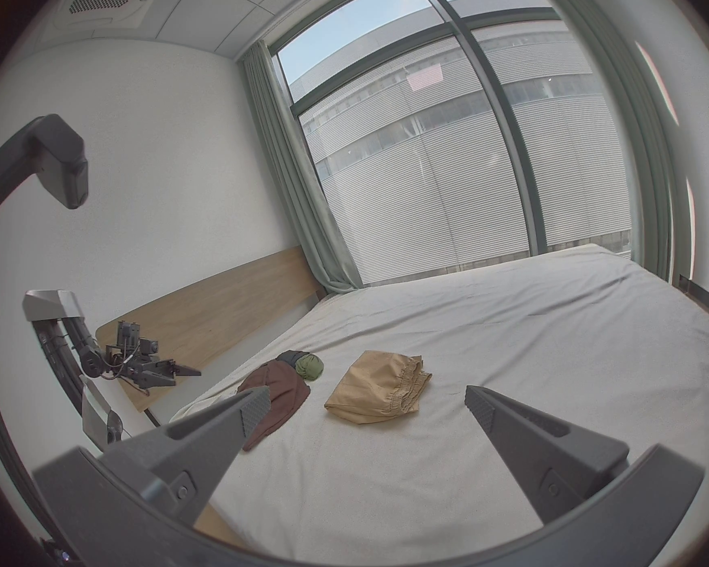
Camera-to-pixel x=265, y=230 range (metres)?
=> That's 1.45 m.
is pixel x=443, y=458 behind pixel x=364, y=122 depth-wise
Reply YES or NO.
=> NO
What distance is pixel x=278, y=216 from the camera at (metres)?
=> 1.58 m from the camera.
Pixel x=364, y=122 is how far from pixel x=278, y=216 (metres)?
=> Close to 0.97 m.
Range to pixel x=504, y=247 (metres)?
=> The camera is 1.19 m from pixel x=504, y=247.
